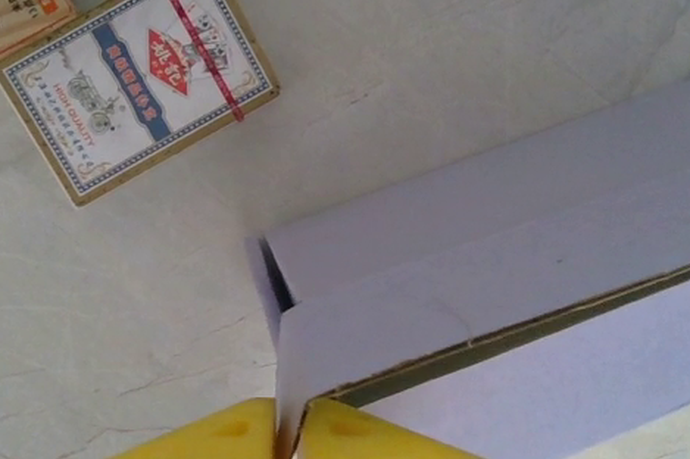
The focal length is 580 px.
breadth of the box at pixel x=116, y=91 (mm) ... 57
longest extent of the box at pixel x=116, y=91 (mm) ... 87
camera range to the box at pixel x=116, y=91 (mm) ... 207
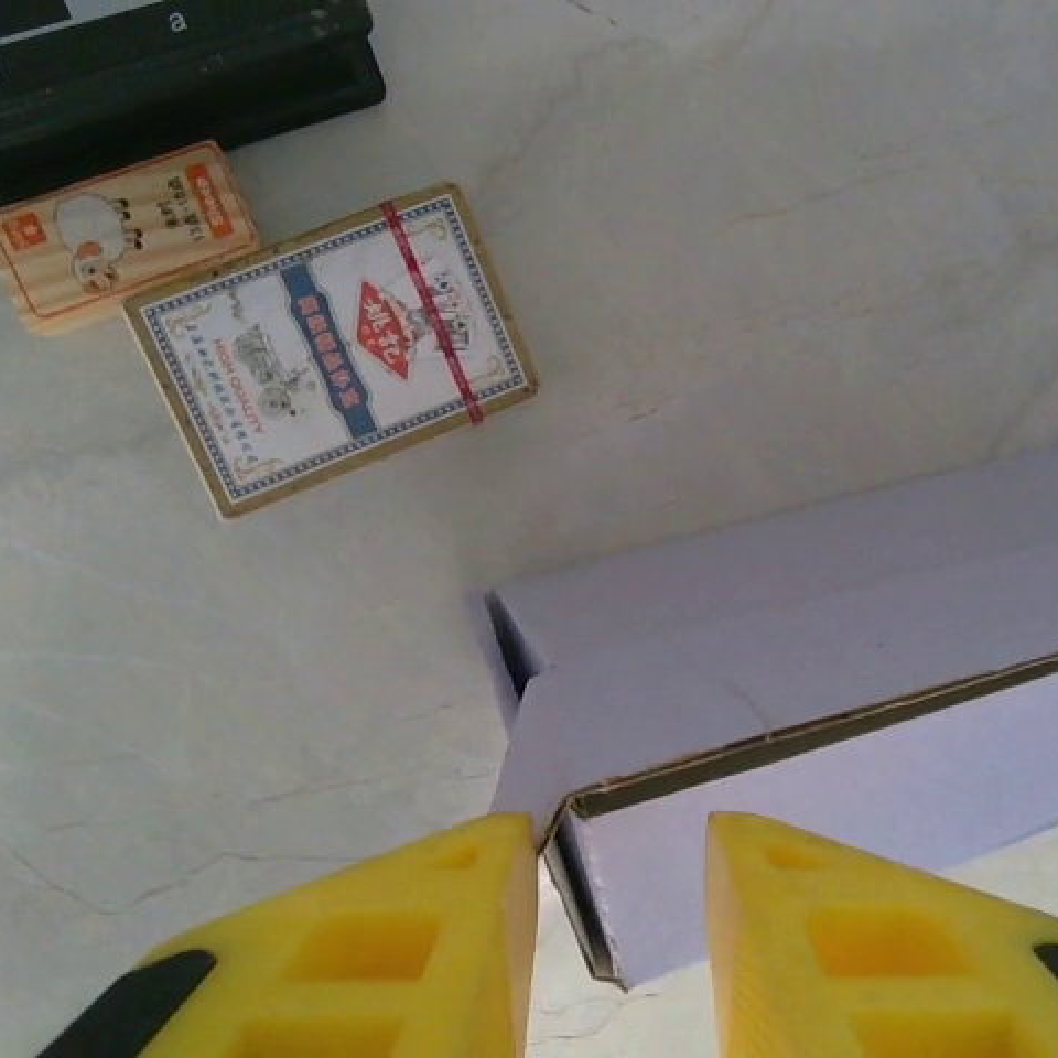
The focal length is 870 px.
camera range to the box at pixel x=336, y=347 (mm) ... 218
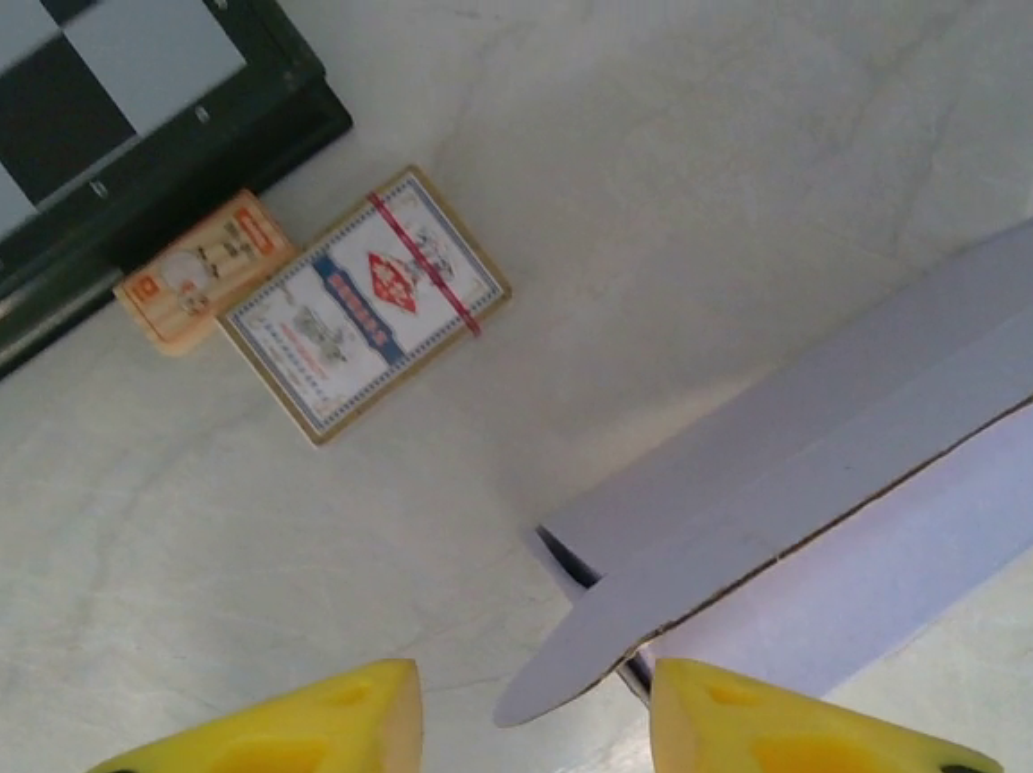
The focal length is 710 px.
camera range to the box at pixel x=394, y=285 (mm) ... 243
